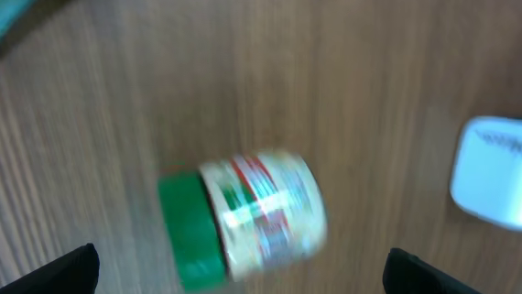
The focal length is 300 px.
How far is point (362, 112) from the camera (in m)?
0.228
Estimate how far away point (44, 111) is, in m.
0.160
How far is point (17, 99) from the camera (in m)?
0.155
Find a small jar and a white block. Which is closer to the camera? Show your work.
Small jar: pixel (248, 224), depth: about 15.1 cm
White block: pixel (495, 187), depth: about 25.1 cm
Comparison: 15.1 < 25.1
Answer: small jar
